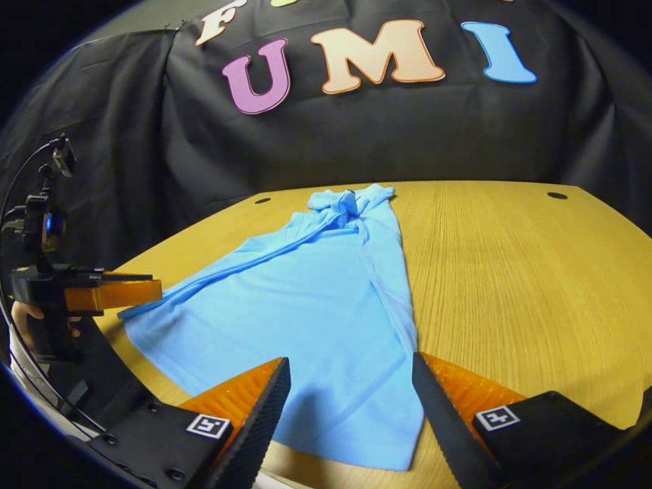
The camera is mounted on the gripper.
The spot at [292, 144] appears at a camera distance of 29.4 inches.
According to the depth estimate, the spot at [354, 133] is 26.3 inches from the camera.
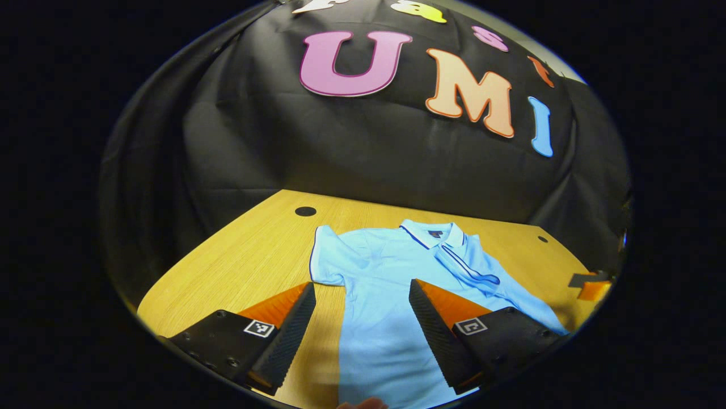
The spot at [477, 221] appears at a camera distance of 19.8 inches.
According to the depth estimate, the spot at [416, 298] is 4.9 inches from the camera.
